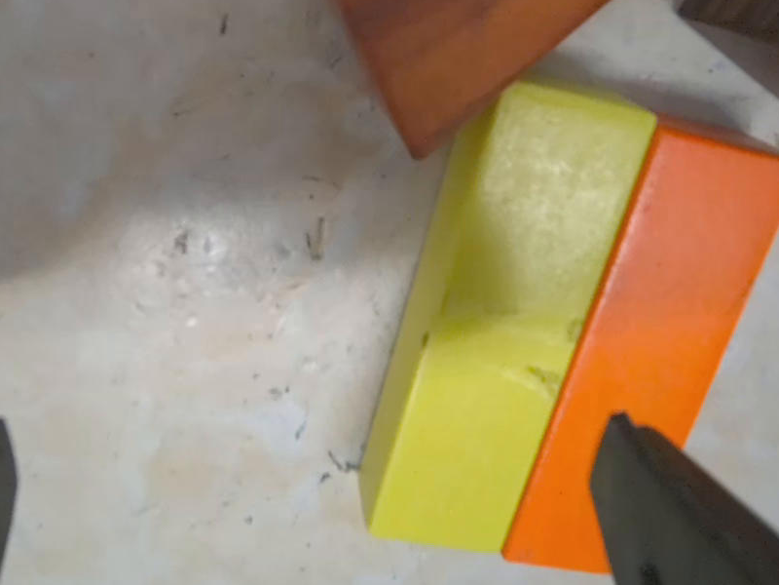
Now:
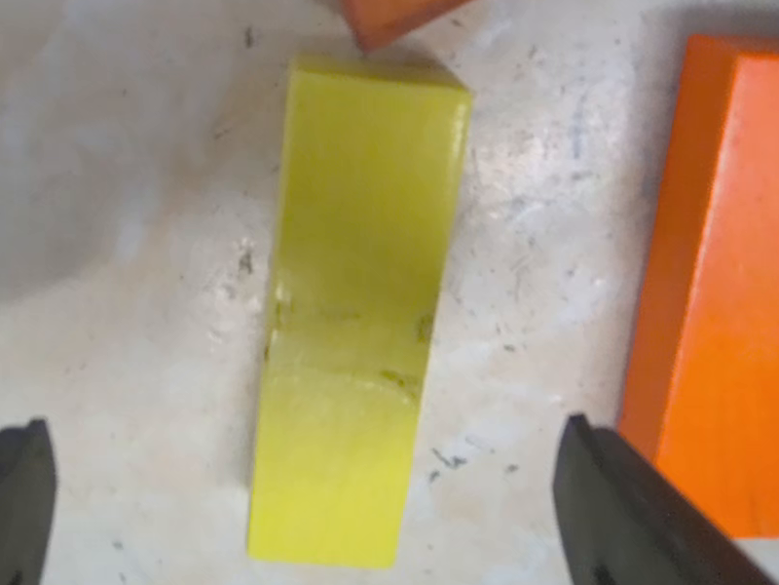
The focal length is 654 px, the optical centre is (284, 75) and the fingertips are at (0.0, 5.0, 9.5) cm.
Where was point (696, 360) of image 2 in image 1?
[580, 400]
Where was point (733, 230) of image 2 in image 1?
[632, 288]
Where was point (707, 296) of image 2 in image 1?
[599, 344]
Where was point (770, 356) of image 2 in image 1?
[644, 408]
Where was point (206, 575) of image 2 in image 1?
[87, 545]
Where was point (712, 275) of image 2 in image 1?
[606, 325]
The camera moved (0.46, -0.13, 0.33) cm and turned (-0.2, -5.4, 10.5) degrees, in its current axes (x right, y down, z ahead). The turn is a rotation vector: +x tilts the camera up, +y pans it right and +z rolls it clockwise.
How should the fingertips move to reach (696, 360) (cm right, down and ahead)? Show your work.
Same point in image 1: (580, 400)
Lens distortion: small, but non-square pixels can throw off triangulation
Depth ≈ 11.1 cm
Right of the camera ≈ 7.0 cm
Down from the camera ≈ 4.5 cm
From the fingertips = (right, down, depth) - fingertips = (7.0, 4.5, 11.1) - (0.0, 5.0, 9.5) = (7.0, -0.5, 1.6) cm
Would closing now pinch that exact spot? no
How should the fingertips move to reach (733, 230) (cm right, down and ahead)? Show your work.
Same point in image 1: (632, 288)
Lens distortion: small, but non-square pixels can throw off triangulation
Depth ≈ 10.5 cm
Right of the camera ≈ 7.2 cm
Down from the camera ≈ 2.3 cm
From the fingertips = (right, down, depth) - fingertips = (7.2, 2.3, 10.5) - (0.0, 5.0, 9.5) = (7.2, -2.7, 1.0) cm
Would closing now pinch that exact spot? no
